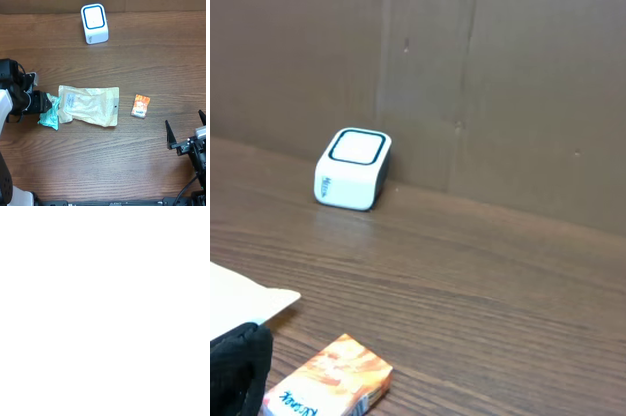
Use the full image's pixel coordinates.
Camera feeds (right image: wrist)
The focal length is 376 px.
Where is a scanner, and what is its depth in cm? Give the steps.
Position in the image: (353, 169)
Opposite edges: (317, 162), (384, 174)
Span in the image = √((384 - 317)² + (174 - 162)²) = 68 px
True span ≈ 9.7 cm
Depth = focal length × true span / span in the image = 376 × 9.7 / 68 = 53.6 cm
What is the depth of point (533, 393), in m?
0.31
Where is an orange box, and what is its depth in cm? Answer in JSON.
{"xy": [328, 381], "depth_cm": 25.7}
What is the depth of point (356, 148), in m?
0.57
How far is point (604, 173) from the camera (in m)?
0.57
